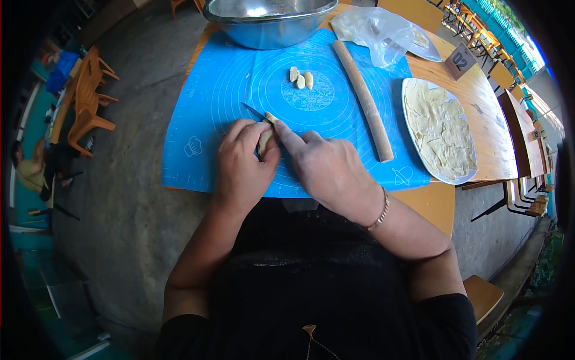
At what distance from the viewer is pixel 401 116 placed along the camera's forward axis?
0.289m

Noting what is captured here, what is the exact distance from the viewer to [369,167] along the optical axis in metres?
0.276

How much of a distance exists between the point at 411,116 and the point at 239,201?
337 millimetres

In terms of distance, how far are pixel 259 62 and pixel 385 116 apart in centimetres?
26.1

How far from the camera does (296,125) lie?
0.936ft

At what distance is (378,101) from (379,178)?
152 millimetres

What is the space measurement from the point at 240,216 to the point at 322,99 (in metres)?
0.231

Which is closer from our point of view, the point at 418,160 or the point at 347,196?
the point at 347,196

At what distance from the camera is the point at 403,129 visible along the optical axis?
0.933 ft

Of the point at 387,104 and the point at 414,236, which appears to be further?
the point at 387,104

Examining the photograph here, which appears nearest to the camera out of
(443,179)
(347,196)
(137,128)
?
(347,196)

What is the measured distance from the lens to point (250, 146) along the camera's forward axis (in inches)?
8.37

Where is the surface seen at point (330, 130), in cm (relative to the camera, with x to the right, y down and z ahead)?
(6.7, -8.7, 28.3)

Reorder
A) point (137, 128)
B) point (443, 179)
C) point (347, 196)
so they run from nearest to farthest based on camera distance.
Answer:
1. point (347, 196)
2. point (443, 179)
3. point (137, 128)

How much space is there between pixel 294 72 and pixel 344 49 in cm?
12.4

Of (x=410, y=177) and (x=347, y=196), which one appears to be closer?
(x=347, y=196)

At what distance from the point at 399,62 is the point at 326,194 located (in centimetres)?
39.5

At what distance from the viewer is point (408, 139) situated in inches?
11.08

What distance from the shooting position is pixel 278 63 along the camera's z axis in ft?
0.988

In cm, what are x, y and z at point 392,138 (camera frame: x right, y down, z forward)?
(18.5, -8.2, 28.5)

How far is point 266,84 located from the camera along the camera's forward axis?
0.295m

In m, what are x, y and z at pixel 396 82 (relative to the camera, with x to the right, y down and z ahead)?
(0.231, -0.218, 0.300)

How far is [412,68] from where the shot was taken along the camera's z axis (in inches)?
12.03
